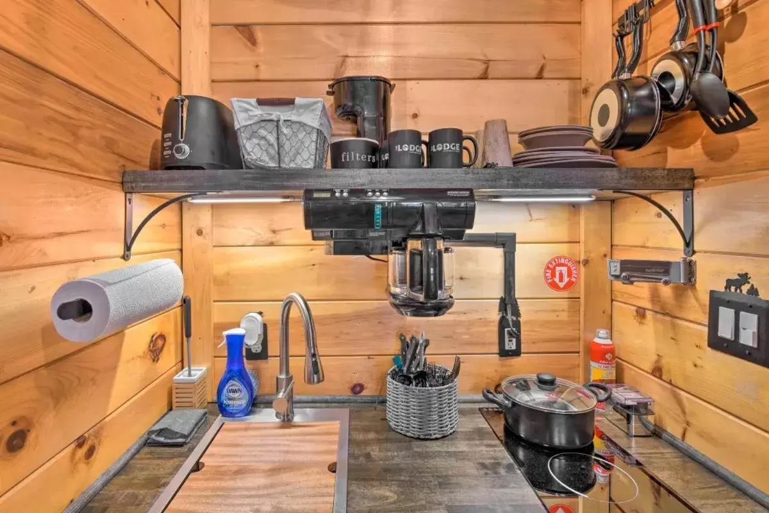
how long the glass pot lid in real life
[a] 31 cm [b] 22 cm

b

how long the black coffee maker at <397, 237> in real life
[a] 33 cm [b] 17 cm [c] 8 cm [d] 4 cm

a

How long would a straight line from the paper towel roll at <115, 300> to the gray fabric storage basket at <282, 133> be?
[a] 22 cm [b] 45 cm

b

